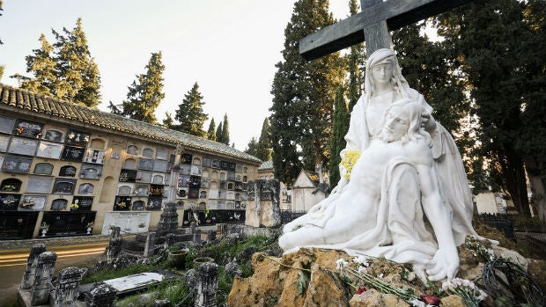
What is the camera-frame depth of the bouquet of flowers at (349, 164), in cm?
305.7
